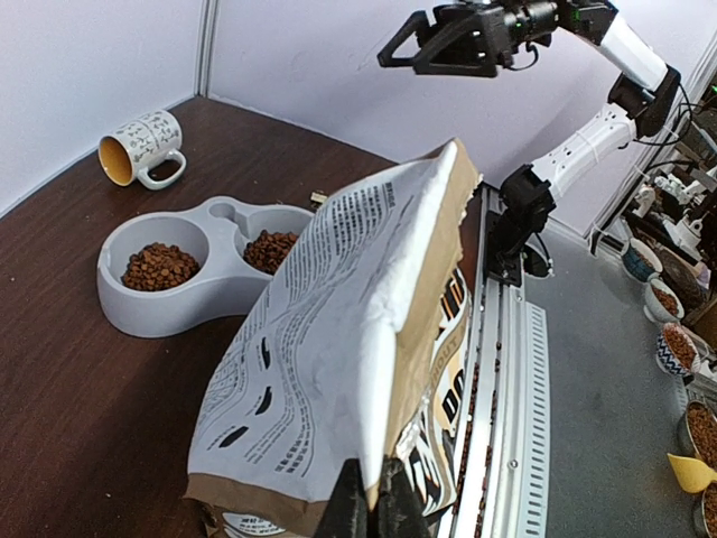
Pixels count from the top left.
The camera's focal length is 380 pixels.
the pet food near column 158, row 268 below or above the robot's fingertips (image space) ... Above
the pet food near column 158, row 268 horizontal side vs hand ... Left
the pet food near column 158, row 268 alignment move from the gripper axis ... 24.3 centimeters left, 5.9 centimeters down
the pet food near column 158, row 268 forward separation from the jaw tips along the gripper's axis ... 29.1 centimeters
